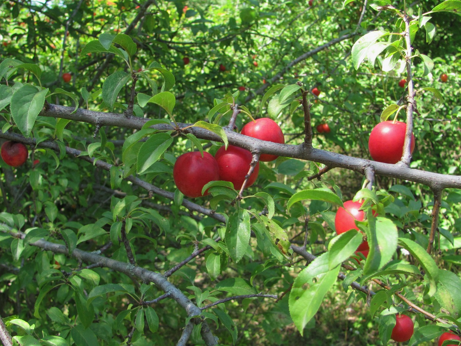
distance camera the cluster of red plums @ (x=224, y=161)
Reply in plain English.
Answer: It's 13.9 inches away.
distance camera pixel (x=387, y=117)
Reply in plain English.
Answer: It's 15.0 inches away.
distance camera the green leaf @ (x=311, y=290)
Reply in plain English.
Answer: It's 9.8 inches away.
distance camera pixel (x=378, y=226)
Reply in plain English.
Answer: It's 9.8 inches away.
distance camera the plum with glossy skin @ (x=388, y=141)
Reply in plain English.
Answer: It's 13.8 inches away.
